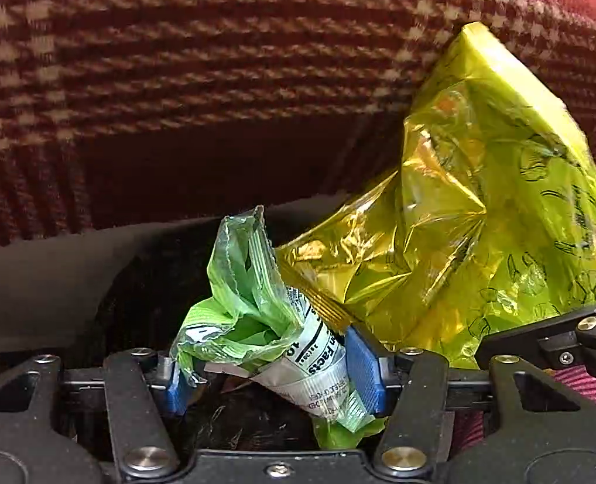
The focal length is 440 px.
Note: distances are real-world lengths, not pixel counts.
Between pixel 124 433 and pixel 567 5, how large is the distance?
0.237 metres

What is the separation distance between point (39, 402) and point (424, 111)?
163 mm

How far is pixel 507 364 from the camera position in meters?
0.093

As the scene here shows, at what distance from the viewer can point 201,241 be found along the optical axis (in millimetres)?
345

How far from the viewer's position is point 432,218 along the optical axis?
166mm

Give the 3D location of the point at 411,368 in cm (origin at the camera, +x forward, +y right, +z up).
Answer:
(10.6, 2.9, -3.2)

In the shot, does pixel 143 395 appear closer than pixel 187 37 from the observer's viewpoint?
Yes

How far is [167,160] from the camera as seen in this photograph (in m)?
0.175

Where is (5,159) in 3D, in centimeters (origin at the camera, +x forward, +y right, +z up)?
(14.0, -11.3, 3.1)

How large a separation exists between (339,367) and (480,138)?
0.101 meters

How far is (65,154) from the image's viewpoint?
0.151 metres

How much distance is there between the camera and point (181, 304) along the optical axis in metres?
0.358

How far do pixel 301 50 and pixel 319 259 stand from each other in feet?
0.262

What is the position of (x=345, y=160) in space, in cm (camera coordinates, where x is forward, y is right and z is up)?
(22.0, 2.5, 4.2)

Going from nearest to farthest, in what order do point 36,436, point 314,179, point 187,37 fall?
point 36,436, point 187,37, point 314,179

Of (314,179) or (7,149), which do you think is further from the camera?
(314,179)

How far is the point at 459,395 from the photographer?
0.091 metres

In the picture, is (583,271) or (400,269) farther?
(400,269)

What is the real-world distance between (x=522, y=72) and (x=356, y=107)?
0.237 feet

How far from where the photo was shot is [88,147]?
15.2cm

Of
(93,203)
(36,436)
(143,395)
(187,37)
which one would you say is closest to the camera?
(36,436)

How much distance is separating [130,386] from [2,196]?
127 millimetres

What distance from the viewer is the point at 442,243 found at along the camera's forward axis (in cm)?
17.2
